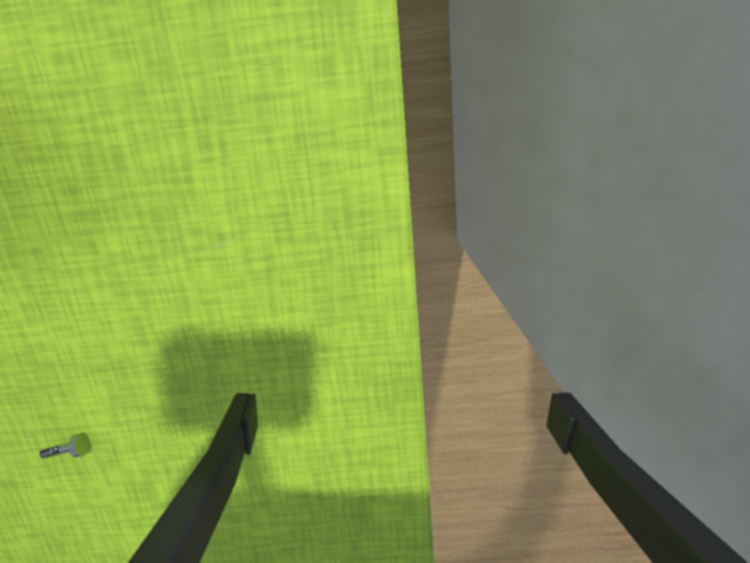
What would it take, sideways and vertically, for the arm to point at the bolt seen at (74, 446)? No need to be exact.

It needs 0.16 meters to the left and 0.06 meters down.

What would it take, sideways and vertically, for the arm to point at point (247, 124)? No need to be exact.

It needs 0.06 meters to the left and 0.10 meters up.

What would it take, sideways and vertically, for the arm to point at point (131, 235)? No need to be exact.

It needs 0.12 meters to the left and 0.05 meters up.

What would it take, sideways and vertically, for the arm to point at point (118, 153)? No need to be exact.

It needs 0.12 meters to the left and 0.08 meters up.

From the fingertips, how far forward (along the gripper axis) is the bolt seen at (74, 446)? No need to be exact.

0.06 meters forward.

